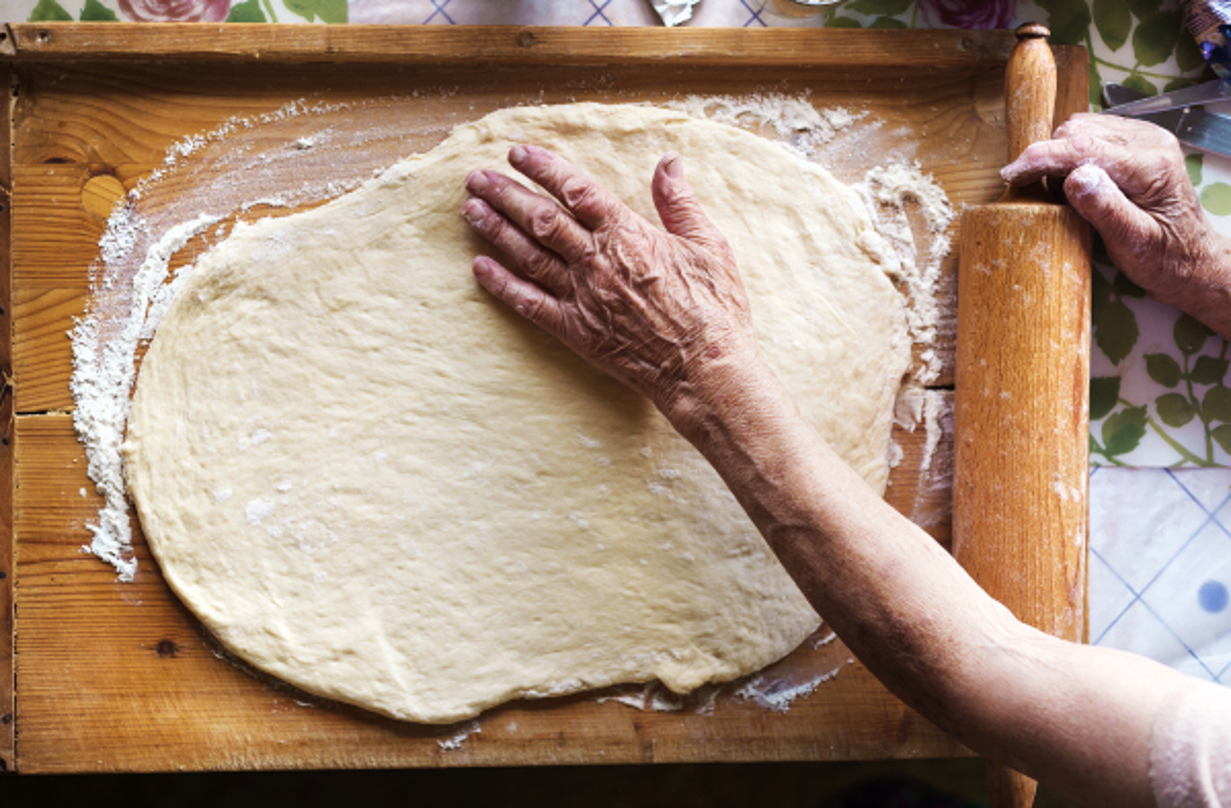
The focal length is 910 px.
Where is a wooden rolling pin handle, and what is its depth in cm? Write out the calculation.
Location: (1030, 89)
Opposite edges: (1016, 158), (1035, 23)
Size in pixels = √((1035 − 1016)² + (158 − 23)²) = 136 px
Actual size ≈ 6.9 cm
Distance from the camera = focal length × actual size ÷ size in pixels = 910 × 6.9 ÷ 136 = 46.2 cm
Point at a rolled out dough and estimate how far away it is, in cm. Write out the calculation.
Location: (489, 437)
Opposite edges: (144, 523), (901, 333)
Size in pixels = √((901 − 144)² + (523 − 333)²) = 780 px
Actual size ≈ 39.8 cm
Distance from the camera = focal length × actual size ÷ size in pixels = 910 × 39.8 ÷ 780 = 46.4 cm
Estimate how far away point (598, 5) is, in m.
0.508
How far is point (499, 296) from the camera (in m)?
0.450
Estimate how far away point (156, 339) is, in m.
0.475
